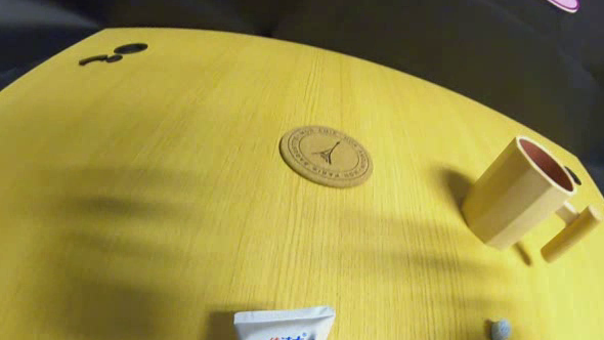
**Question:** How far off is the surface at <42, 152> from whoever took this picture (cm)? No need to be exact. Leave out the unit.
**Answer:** 24

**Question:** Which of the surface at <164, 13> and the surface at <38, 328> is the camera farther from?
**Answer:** surface at <164, 13>

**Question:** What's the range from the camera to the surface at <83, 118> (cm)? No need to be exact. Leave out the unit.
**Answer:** 29

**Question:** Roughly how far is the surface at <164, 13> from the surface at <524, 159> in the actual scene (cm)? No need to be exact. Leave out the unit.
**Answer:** 59

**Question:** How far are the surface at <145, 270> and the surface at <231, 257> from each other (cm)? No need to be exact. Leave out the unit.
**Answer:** 6

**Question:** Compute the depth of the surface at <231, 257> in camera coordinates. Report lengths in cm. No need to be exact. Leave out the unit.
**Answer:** 21

